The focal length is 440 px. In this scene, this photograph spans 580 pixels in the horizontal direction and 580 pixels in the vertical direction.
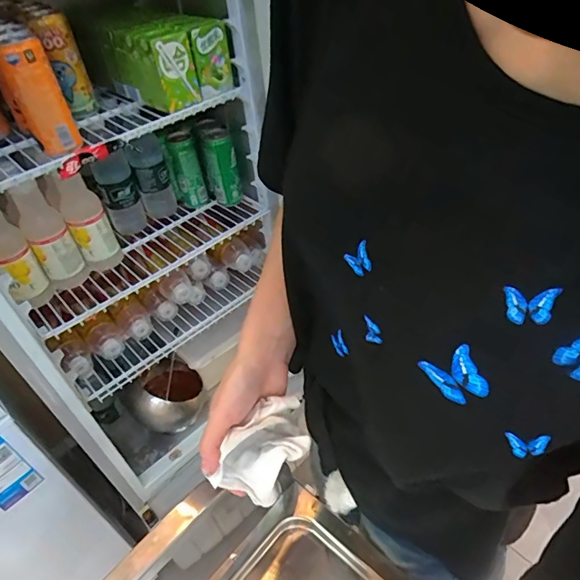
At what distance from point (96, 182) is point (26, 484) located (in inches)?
21.17

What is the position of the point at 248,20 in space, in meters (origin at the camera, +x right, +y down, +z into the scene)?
(-0.065, -0.420, 0.691)

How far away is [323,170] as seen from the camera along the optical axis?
1.094 ft

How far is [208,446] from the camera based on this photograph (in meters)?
0.38

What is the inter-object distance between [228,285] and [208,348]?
170 mm

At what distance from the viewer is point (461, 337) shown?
321 millimetres

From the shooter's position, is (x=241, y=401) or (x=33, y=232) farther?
(x=33, y=232)

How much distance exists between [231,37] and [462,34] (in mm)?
536

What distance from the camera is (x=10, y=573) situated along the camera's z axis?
775 millimetres

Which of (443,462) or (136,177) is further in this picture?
(136,177)

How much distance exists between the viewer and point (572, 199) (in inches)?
11.61

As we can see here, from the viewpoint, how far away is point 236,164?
2.902 ft

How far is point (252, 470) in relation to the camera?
388mm

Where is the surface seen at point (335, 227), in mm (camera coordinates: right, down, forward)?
(35, -48, 343)

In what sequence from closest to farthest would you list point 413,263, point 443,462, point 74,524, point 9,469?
point 443,462 → point 413,263 → point 9,469 → point 74,524

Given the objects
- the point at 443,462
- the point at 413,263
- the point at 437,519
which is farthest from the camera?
the point at 437,519

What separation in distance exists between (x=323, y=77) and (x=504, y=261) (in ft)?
0.60

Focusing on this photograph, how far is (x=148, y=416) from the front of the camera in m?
0.97

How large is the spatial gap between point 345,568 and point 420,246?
41.7 cm

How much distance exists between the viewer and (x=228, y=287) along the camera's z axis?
99.3 centimetres

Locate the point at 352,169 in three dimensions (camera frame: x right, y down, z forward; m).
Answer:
(0.047, -0.092, 0.336)

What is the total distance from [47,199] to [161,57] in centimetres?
30.3

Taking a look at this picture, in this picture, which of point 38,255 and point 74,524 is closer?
point 38,255
